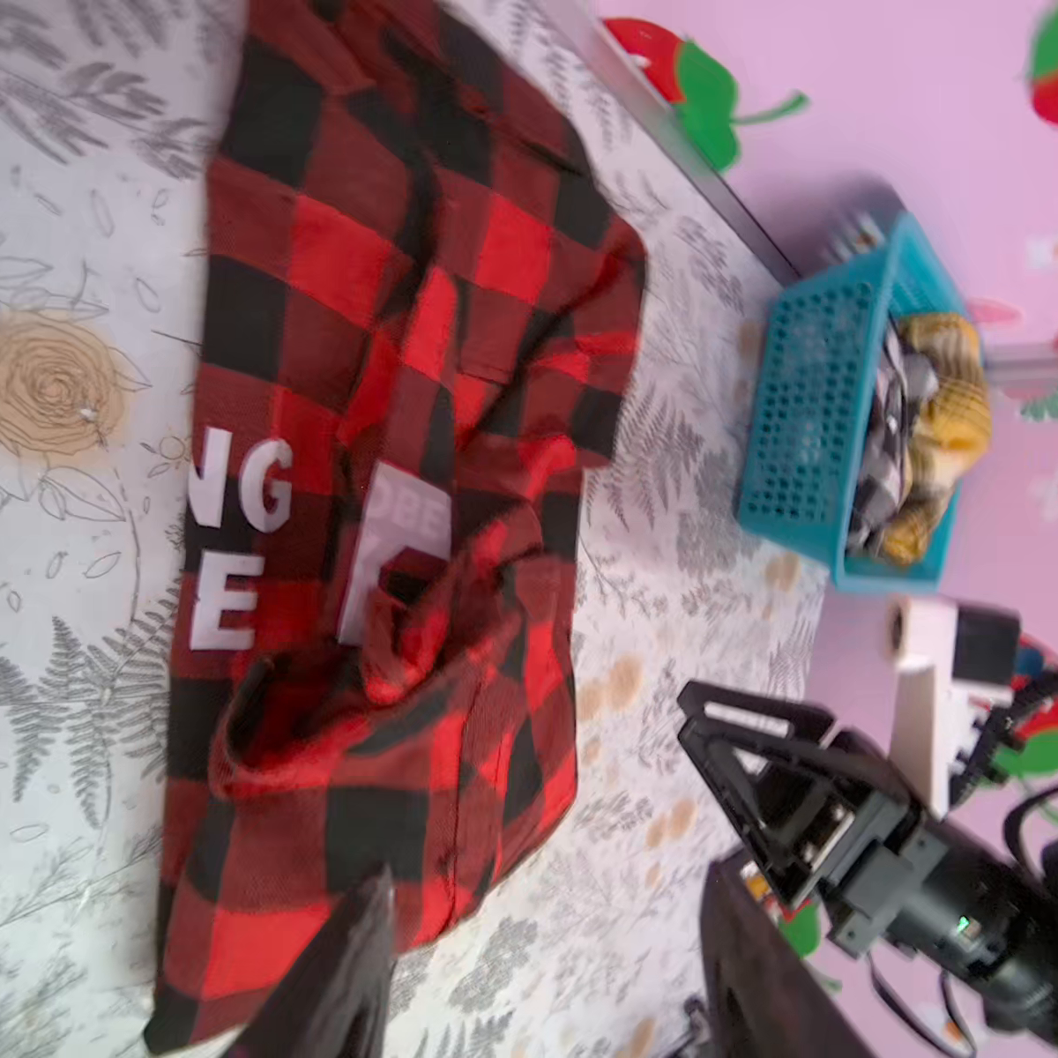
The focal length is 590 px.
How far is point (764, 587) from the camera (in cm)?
58.6
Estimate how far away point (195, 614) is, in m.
0.227
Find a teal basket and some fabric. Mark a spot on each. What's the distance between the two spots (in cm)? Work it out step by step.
Teal basket: at (830, 314), depth ≈ 45.1 cm
Fabric: at (429, 262), depth ≈ 25.1 cm
Gap in the image plane ≈ 26.9 cm
Depth gap = 45.1 - 25.1 = 20.0 cm
Distance = sqrt(gap in the image plane^2 + depth gap^2) = sqrt(26.9^2 + 20.0^2) = 33.5 cm
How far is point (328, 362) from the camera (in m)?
0.240
